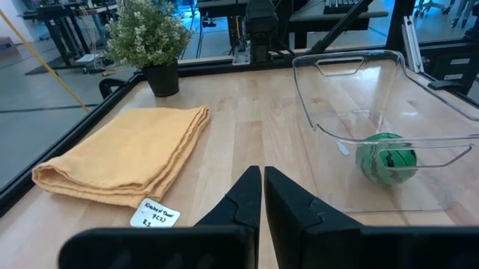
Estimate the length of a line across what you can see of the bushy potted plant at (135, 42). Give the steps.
Physical span ≈ 14.0 cm
Opposite edges: (110, 37), (180, 53)
Apparent span = √((180 − 110)² + (53 − 37)²) = 72 px
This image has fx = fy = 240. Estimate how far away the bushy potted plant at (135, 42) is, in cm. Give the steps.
Depth = focal length × physical span ÷ apparent span = 240 × 14.0 ÷ 72 = 46.7 cm
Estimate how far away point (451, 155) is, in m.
0.33
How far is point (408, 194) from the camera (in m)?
0.28
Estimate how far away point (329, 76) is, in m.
0.59
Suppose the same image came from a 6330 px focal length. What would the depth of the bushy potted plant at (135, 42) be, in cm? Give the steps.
Depth = focal length × physical span ÷ apparent span = 6330 × 14.0 ÷ 72 = 1230.8 cm
